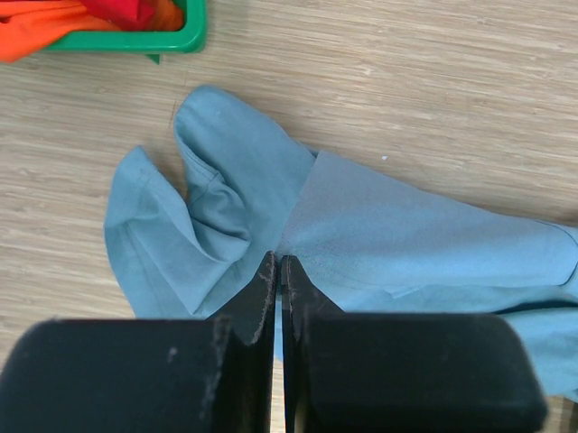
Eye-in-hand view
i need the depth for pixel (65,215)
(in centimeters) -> Roughly 31.3 cm from the viewpoint.
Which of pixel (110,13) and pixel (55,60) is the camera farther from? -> Pixel (55,60) sits farther back.
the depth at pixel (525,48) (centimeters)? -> Its depth is about 28.3 cm.
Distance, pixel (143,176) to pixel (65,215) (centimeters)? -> ~9.1 cm
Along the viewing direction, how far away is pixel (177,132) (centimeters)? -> It's about 28.7 cm away.
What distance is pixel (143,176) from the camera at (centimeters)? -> Its depth is about 28.7 cm.
